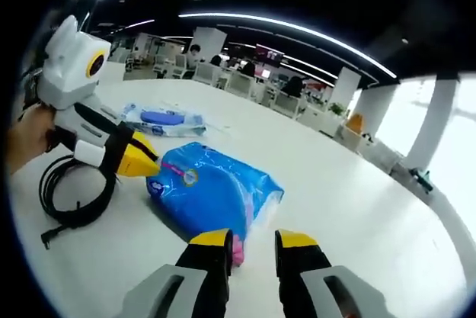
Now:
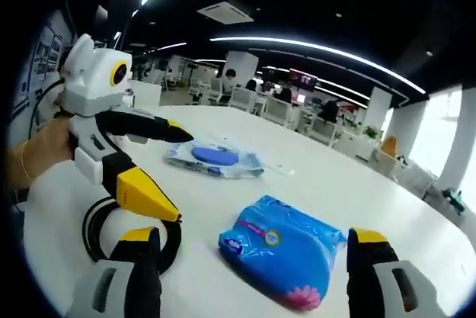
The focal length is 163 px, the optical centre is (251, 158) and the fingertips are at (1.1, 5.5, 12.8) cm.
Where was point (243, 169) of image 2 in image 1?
[186, 128]
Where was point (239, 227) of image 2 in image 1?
[163, 170]
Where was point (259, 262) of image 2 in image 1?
[176, 202]
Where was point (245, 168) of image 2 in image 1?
[188, 127]
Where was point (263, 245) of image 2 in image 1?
[183, 185]
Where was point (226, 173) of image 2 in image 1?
[169, 132]
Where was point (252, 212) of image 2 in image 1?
[175, 154]
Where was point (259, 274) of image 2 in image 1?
[175, 214]
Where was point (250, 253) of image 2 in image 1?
[169, 193]
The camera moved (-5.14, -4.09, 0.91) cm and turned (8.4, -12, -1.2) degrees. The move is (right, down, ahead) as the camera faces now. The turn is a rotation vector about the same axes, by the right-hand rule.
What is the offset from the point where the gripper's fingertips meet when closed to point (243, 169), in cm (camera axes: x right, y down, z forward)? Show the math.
In image 1: (186, 128)
Lens distortion: too large to triangulate
Estimated depth ≈ 34.7 cm
Right of the camera ≈ -1.8 cm
Down from the camera ≈ 2.2 cm
Offset = (right, down, depth) − fingertips = (-1.8, 2.2, 34.7) − (1.1, 5.5, 12.8) = (-2.9, -3.3, 21.9) cm
If I closed now, would that point be between the fingertips? no
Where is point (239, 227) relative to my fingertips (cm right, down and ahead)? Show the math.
In image 1: (163, 170)
Lens distortion: too large to triangulate
Estimated depth ≈ 16.9 cm
Right of the camera ≈ -1.4 cm
Down from the camera ≈ 7.6 cm
Offset = (right, down, depth) − fingertips = (-1.4, 7.6, 16.9) − (1.1, 5.5, 12.8) = (-2.5, 2.1, 4.1) cm
If I closed now, would that point be between the fingertips? no
